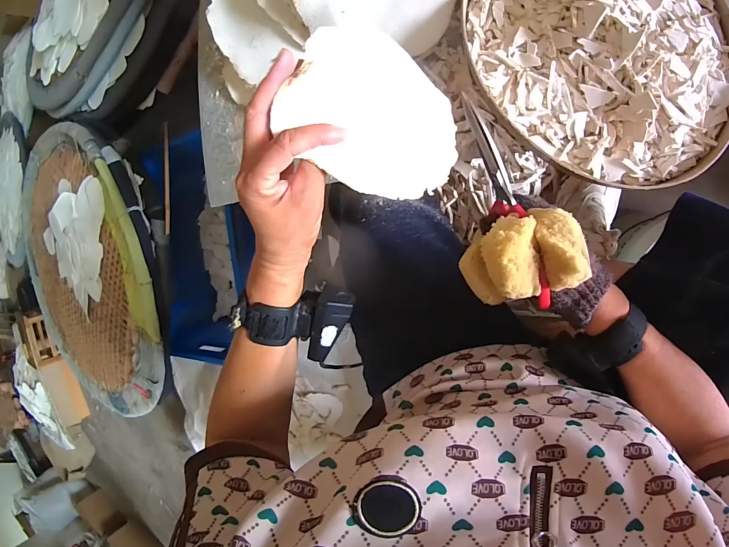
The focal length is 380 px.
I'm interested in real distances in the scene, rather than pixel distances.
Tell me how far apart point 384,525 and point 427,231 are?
374 millimetres

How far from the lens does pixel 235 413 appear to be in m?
0.311

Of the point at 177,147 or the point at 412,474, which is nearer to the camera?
the point at 412,474

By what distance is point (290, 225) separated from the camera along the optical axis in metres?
0.265

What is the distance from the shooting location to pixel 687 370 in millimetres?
232

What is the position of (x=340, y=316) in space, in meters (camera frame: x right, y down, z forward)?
(-0.021, 0.036, 0.322)

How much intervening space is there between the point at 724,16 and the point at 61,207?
1.382 m

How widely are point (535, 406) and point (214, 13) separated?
528 mm

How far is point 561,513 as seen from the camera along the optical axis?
0.165 meters

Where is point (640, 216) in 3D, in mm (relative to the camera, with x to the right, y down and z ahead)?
(520, -95, 582)

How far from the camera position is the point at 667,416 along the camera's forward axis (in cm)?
22.1

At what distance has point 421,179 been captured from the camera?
269 millimetres

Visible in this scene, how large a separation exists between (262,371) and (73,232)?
2.865 feet

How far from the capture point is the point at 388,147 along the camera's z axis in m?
0.260

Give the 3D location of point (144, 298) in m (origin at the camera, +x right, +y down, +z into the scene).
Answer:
(-0.523, 0.072, 0.800)

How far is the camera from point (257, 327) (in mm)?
298

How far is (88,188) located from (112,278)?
0.235 m

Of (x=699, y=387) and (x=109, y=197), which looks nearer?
(x=699, y=387)

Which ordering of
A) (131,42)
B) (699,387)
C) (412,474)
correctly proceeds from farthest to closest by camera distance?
(131,42), (699,387), (412,474)

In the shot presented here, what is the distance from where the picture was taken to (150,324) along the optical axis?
81.0cm

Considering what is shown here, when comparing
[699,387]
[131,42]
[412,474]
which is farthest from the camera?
[131,42]

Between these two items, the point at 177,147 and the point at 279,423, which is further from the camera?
the point at 177,147

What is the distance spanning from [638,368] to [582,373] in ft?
0.176
